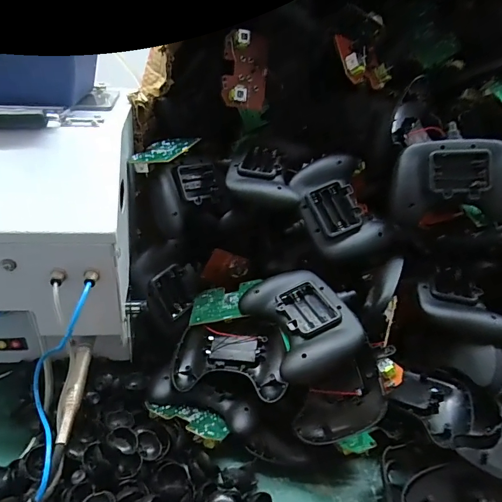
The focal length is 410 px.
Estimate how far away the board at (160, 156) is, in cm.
45.2
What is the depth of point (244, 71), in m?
0.49
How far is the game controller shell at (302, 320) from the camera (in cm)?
39.6
